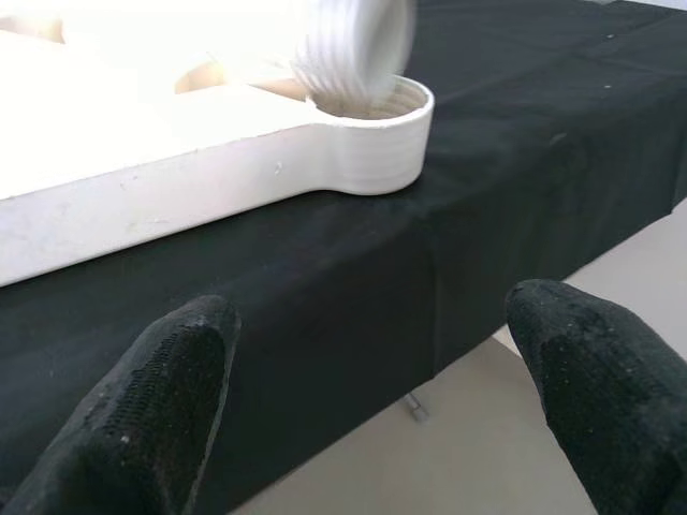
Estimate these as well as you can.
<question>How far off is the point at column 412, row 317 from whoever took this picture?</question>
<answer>roughly 10.4 in</answer>
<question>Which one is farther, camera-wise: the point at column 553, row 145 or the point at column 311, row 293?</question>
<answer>the point at column 553, row 145</answer>
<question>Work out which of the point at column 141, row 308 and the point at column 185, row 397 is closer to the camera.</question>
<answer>the point at column 185, row 397</answer>
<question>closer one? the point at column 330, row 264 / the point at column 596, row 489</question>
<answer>the point at column 596, row 489</answer>
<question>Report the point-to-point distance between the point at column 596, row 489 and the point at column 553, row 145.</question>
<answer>roughly 10.9 in</answer>
